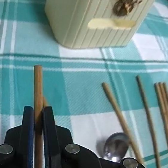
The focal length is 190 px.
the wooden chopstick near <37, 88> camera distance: 130mm
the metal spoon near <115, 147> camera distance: 212mm
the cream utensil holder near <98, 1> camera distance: 228mm
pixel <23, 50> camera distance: 263mm
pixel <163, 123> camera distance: 284mm
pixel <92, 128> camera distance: 236mm
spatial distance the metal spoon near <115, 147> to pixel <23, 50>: 187mm
